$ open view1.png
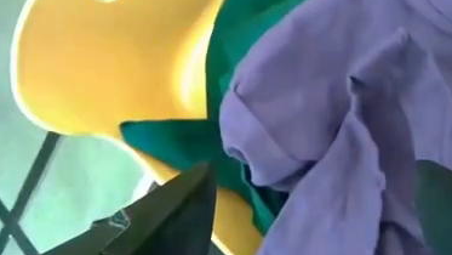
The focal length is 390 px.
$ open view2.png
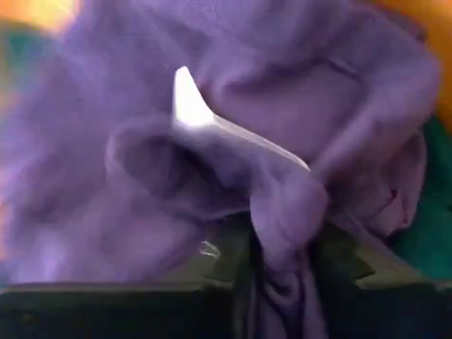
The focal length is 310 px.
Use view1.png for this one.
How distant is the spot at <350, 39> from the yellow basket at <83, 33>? 15.0 centimeters
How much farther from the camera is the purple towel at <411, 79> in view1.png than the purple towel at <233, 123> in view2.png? 4.8 centimeters
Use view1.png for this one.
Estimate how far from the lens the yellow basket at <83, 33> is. 23.2 centimeters
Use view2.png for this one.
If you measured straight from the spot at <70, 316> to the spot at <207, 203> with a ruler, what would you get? 6.8 centimeters
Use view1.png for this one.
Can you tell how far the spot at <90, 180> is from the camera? 162.1 centimeters
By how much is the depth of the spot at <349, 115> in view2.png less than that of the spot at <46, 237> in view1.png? 169.2 centimeters
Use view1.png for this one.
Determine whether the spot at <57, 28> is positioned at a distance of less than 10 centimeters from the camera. No
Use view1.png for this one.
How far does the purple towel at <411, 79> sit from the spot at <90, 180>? 160.7 centimeters
